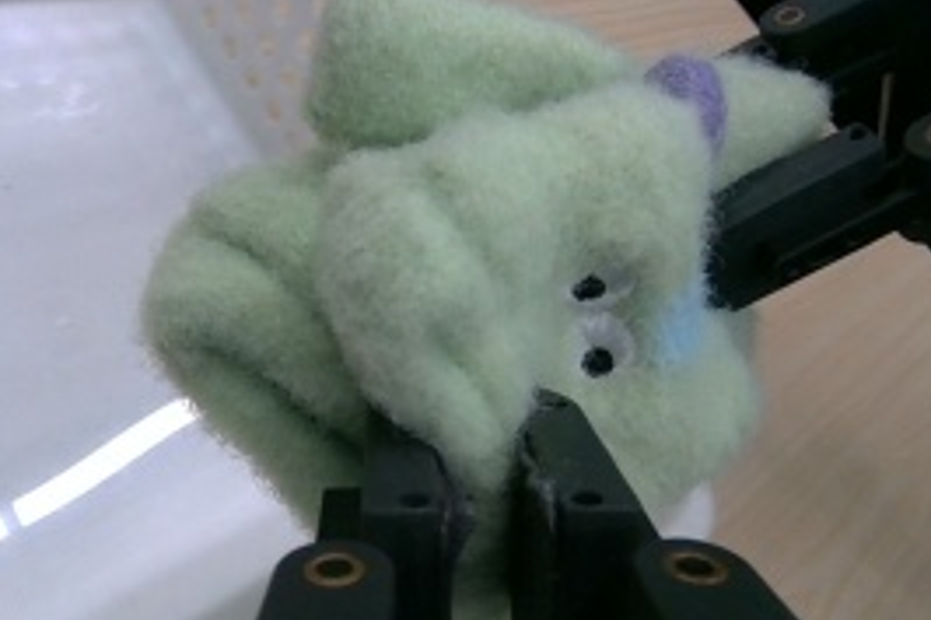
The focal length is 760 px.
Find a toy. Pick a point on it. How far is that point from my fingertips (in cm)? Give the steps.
Where the fingertips would meet: pixel (471, 443), depth ≈ 11.4 cm
Toy: pixel (453, 306), depth ≈ 8.2 cm
Ahead = object depth - fingertip depth = 8.2 - 11.4 = -3.2 cm
Right of the fingertips ≈ -0.5 cm
Down from the fingertips ≈ -1.7 cm
Distance = sqrt(ahead^2 + right^2 + down^2) = sqrt((-3.2)^2 + (-0.5)^2 + (-1.7)^2) = 3.7 cm
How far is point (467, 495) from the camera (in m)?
0.090
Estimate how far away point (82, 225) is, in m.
0.246
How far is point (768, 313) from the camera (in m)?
0.395
